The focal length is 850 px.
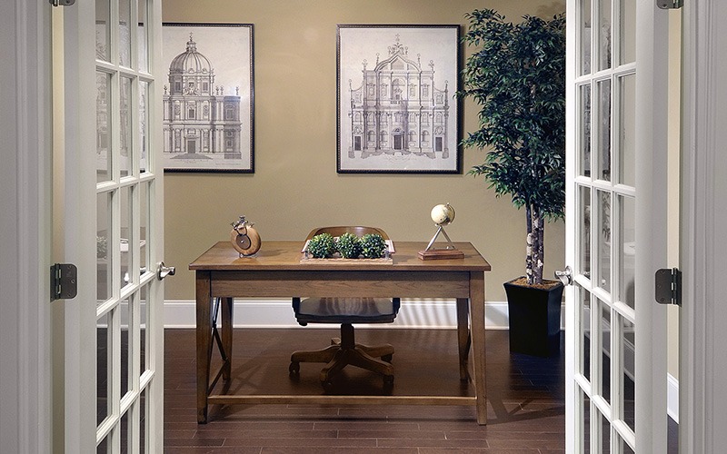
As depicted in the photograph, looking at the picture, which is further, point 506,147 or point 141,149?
point 506,147

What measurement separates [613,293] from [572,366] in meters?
0.55

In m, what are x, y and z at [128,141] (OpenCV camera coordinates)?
(-0.73, -0.27, 2.62)

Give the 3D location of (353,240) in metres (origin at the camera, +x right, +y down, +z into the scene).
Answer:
(-0.05, 0.07, 4.22)

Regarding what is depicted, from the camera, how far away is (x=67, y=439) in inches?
83.2

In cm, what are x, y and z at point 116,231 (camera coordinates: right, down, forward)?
(-72, 1, 247)

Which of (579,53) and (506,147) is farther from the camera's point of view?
(506,147)

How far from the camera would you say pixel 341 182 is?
20.2 ft

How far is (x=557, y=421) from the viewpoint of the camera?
13.6 feet

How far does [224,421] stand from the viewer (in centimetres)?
417

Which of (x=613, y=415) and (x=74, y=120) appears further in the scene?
(x=613, y=415)

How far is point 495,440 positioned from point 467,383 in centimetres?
93

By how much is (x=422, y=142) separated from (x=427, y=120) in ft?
0.53

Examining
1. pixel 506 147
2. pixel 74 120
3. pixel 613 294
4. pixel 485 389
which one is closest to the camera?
pixel 74 120

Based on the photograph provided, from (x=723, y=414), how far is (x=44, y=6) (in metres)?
1.83

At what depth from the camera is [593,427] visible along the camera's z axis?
8.89ft

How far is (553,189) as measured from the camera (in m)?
5.30

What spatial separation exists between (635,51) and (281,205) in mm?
4182

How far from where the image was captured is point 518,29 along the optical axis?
5.53 meters

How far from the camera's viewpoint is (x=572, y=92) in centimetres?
295

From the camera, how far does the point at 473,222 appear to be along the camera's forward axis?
20.3 feet

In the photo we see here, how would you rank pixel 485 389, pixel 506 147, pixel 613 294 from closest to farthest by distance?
pixel 613 294 → pixel 485 389 → pixel 506 147

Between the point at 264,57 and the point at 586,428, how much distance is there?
159 inches
